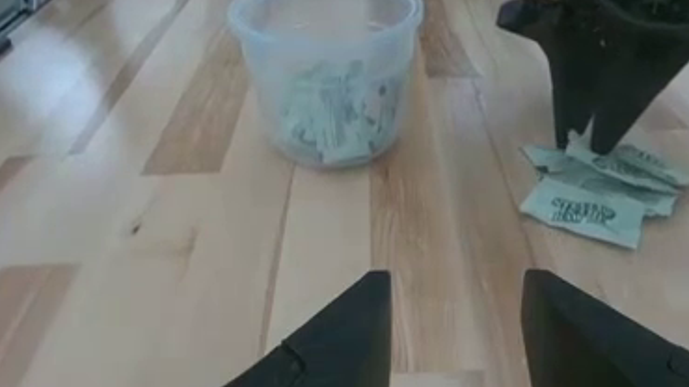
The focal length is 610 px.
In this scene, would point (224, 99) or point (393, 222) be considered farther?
point (224, 99)

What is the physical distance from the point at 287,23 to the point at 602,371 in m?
0.321

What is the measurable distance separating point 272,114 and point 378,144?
2.48 inches

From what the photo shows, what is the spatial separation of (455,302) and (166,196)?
0.573 ft

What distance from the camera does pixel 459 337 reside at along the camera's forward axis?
251mm

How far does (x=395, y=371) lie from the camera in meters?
0.240

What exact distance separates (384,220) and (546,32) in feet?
0.514

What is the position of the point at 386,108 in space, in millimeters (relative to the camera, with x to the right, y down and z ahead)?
(24, -47, 336)

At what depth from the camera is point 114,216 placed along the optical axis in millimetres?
334

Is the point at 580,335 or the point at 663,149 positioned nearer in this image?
the point at 580,335

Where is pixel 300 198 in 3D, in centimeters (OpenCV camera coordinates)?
(-2.3, 0.2, 33.7)

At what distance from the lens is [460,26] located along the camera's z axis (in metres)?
0.527

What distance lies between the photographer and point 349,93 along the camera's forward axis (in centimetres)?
31.7

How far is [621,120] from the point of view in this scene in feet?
1.036

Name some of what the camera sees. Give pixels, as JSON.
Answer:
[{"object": "clear plastic cup", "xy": [326, 66]}]

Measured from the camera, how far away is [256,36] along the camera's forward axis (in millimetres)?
301

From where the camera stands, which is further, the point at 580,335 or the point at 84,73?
the point at 84,73

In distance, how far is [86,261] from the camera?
306 mm
